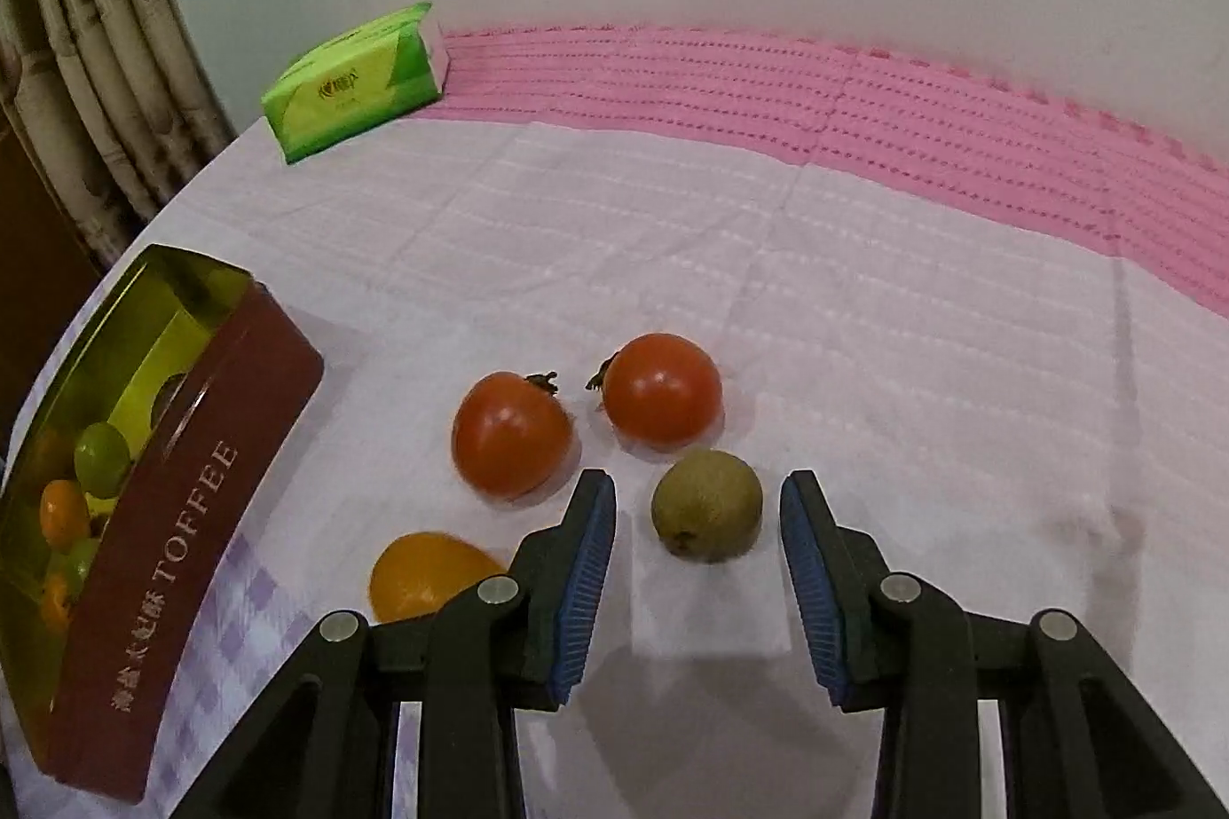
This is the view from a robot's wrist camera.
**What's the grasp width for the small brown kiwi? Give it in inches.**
1.0in, roughly.

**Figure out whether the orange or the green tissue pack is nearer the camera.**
I'd say the orange.

